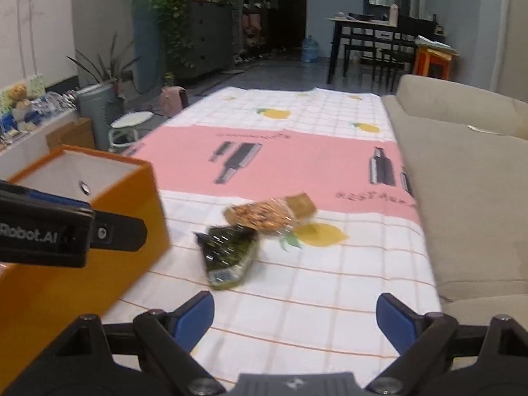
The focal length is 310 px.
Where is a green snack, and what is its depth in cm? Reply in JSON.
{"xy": [228, 247], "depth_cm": 33.6}
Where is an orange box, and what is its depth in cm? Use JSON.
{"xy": [122, 184], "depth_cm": 26.5}
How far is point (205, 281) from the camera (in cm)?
32.3
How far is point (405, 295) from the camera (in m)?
0.31
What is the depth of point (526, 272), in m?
0.34
